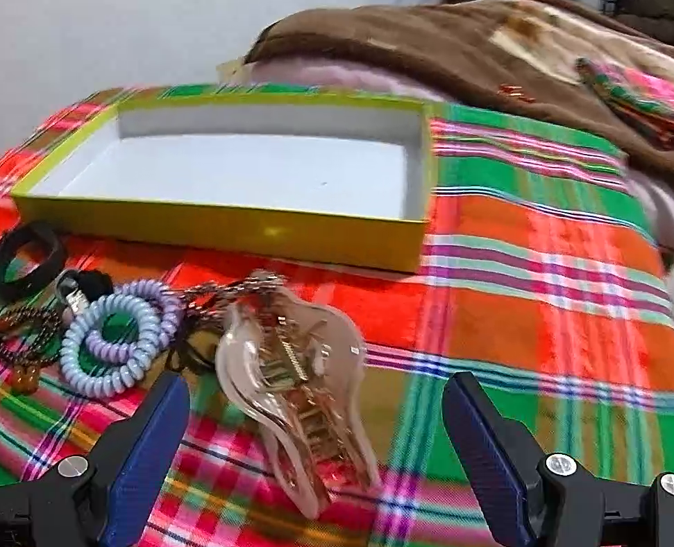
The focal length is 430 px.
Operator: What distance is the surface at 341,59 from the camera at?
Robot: 50.1 cm
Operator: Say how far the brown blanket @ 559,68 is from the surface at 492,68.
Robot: 20.9 cm
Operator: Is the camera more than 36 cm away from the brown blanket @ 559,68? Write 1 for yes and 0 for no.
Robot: 1
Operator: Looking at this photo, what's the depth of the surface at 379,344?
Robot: 18.5 cm
